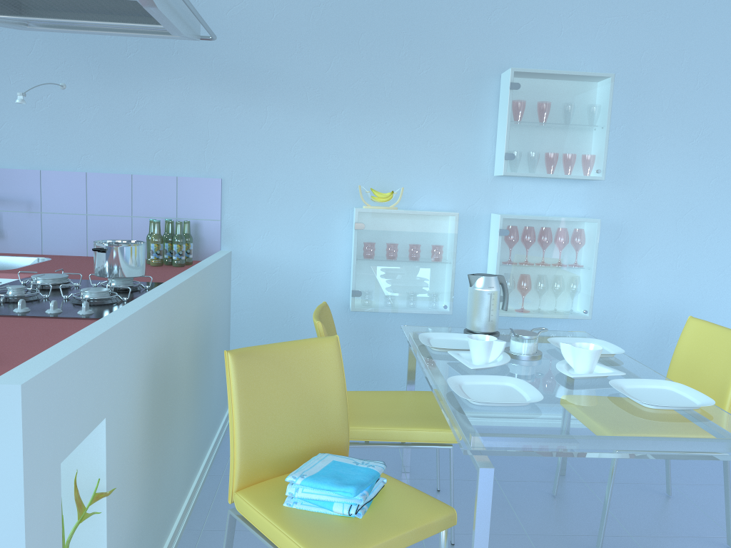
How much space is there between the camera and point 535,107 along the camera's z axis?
270 centimetres

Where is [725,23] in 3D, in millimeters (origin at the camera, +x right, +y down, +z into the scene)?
(1622, -1130, 2851)

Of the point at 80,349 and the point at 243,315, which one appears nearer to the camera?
the point at 80,349

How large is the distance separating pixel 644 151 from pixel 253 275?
189cm

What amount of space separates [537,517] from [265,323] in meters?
1.42

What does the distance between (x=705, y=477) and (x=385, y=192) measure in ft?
5.89

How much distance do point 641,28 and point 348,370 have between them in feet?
6.69

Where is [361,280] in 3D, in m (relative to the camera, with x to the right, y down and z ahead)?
(-0.02, 0.03, 2.76)

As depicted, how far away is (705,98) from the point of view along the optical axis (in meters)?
2.89

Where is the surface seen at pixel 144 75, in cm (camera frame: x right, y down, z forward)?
(-96, -86, 275)

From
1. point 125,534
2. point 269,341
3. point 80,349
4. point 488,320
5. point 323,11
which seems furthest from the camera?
point 269,341

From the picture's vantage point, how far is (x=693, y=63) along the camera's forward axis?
287 centimetres

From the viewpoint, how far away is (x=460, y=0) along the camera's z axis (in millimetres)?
2776

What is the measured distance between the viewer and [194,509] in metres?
2.15

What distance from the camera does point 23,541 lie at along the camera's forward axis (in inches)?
37.5

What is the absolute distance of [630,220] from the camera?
9.67 feet

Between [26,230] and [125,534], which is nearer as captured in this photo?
[125,534]

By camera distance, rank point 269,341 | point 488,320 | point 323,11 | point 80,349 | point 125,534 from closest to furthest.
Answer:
point 80,349, point 125,534, point 488,320, point 323,11, point 269,341

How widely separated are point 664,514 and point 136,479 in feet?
5.98

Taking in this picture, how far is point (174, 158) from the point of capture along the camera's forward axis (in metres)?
2.80

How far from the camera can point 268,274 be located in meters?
2.89

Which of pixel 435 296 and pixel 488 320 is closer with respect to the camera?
pixel 488 320

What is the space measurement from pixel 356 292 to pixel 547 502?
112cm
